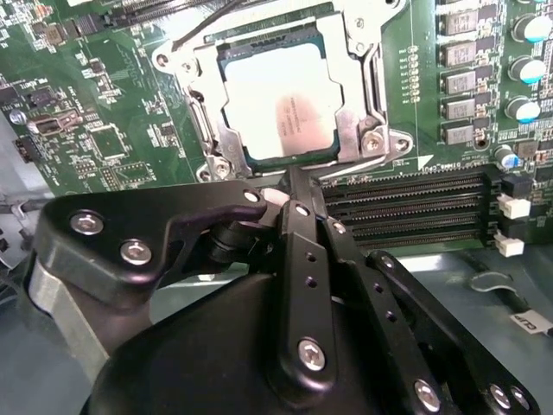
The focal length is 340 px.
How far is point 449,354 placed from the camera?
89mm

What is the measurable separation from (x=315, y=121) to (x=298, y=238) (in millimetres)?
65

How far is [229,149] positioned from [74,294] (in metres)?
0.104

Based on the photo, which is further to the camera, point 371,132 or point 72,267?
point 371,132

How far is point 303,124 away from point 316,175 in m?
0.026

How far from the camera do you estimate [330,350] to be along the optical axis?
6.5cm

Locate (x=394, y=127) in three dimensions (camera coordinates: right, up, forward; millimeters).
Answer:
(51, 34, 147)

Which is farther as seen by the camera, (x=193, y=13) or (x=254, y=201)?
(x=193, y=13)

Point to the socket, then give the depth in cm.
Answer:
(367, 96), 13.8 cm

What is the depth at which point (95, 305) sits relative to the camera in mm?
65

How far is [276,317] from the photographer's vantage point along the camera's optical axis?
71mm

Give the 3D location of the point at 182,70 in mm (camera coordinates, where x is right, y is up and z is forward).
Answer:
(-39, 57, 144)

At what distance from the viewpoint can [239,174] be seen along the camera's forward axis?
16.4cm

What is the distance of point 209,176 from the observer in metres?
0.175

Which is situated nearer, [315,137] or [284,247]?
[284,247]

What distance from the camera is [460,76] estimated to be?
127 mm

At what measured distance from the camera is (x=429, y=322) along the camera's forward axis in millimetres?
97
